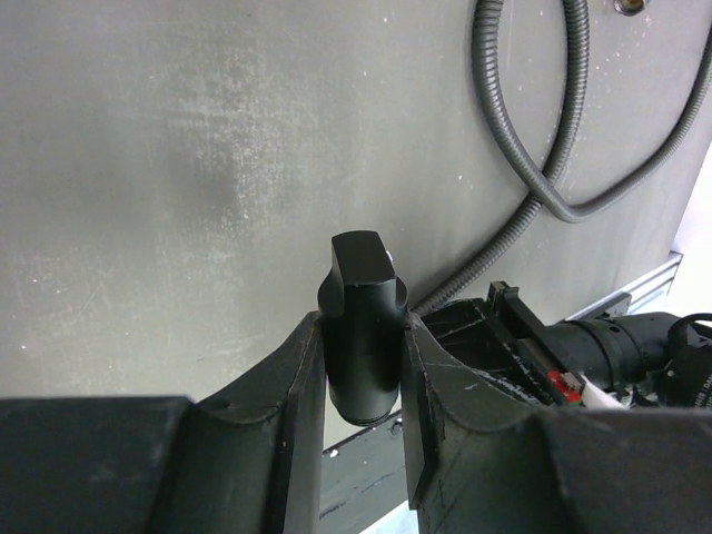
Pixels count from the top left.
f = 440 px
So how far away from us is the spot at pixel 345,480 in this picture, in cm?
about 34 centimeters
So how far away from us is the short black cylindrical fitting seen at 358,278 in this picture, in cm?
about 11 centimeters
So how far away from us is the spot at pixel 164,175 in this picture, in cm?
about 18 centimeters
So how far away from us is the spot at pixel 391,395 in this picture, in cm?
about 14 centimeters
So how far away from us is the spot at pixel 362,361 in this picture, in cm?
about 12 centimeters
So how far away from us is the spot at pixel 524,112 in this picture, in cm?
about 32 centimeters
